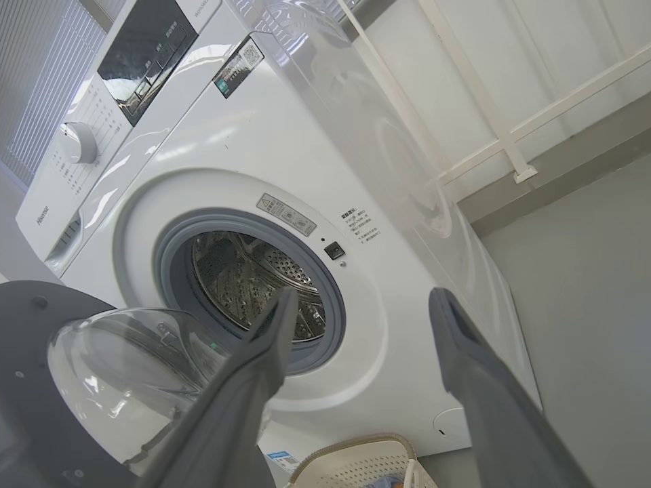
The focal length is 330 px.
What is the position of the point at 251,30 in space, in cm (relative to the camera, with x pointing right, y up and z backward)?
(-7.2, 20.7, -32.8)

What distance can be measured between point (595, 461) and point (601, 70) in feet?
3.339

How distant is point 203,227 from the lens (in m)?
0.477

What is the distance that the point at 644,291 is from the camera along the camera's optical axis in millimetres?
565

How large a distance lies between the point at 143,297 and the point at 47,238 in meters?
0.197

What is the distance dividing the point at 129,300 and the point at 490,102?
1044mm

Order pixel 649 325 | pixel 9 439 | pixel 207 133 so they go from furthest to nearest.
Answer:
pixel 649 325
pixel 207 133
pixel 9 439

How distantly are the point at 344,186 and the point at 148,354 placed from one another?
27.9 cm

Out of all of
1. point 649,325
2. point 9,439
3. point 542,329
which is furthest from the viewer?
point 542,329

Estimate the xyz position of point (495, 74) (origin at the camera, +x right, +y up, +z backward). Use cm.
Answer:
(51.1, 51.2, -97.5)

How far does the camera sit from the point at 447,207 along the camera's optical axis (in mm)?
617

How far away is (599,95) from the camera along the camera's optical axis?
985 mm

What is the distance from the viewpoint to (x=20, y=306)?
33.9cm

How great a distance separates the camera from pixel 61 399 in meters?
0.284

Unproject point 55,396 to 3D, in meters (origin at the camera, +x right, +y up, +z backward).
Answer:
(-0.220, -0.125, -0.284)

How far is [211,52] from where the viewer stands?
348 millimetres

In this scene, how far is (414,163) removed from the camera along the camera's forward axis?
1.881 feet

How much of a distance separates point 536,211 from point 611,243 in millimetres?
315

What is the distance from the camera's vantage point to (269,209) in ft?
1.422

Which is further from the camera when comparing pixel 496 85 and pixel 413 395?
pixel 496 85

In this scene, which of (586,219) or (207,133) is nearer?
(207,133)

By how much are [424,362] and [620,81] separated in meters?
1.132

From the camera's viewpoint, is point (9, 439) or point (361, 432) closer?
point (9, 439)
